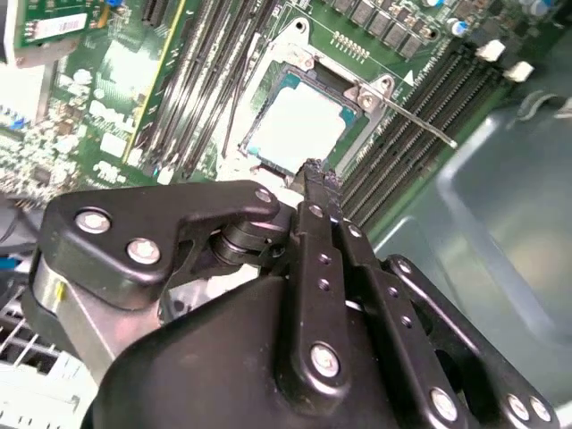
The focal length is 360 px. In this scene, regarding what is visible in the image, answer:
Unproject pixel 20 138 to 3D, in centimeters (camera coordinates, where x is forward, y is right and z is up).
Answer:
(21.9, -16.5, 4.6)

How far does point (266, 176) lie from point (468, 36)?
131 millimetres

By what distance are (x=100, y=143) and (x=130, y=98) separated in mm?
37

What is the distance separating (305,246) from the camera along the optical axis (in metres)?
0.09

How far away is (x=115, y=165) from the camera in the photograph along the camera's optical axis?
0.751 feet

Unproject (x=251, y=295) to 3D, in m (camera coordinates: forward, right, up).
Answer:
(0.078, -0.007, -0.018)

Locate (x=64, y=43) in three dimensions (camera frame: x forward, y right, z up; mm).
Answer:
(156, -98, 76)

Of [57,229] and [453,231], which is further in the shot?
[453,231]

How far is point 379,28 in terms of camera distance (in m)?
0.18

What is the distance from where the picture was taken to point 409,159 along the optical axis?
219mm

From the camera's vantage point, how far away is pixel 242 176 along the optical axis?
223 millimetres

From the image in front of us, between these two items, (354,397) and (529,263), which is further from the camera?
(529,263)

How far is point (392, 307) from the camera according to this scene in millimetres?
87

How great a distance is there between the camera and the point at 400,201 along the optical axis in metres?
0.24

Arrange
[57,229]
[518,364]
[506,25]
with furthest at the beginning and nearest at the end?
[506,25]
[518,364]
[57,229]

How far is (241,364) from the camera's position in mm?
62

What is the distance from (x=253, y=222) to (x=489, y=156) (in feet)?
0.52

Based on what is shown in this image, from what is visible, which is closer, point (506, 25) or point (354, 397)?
point (354, 397)

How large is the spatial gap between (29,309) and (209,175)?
160mm

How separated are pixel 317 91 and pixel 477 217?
0.355ft

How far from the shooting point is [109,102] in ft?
0.67

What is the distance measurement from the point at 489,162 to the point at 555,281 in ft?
0.27

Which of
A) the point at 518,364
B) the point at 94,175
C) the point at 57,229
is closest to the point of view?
the point at 57,229
